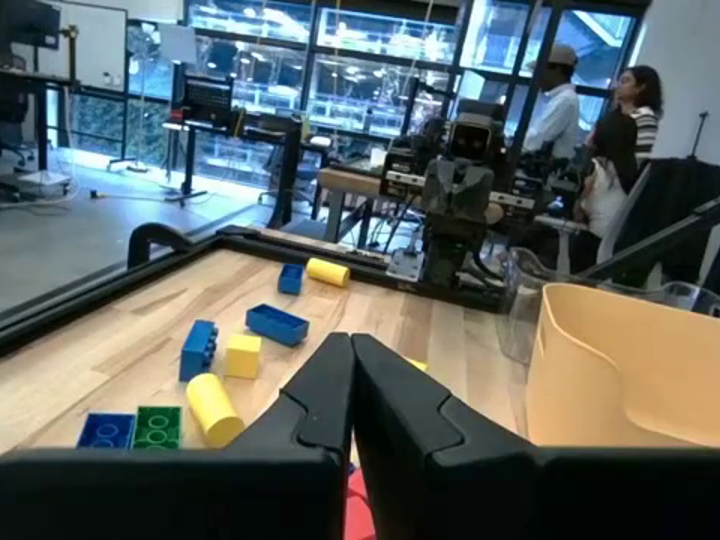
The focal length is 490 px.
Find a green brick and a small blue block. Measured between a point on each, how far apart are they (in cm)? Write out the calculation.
Green brick: at (158, 419), depth ~ 30.4 cm
Small blue block: at (278, 324), depth ~ 45.2 cm
Difference in the image plane ~ 8.0 cm
Depth difference = 45.2 - 30.4 = 14.8 cm
Straight-line distance = sqrt(difference in the image plane**2 + depth difference**2) = sqrt(8.0**2 + 14.8**2) = 16.8 cm
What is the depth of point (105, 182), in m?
3.92
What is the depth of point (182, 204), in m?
3.69
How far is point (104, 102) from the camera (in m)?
3.78
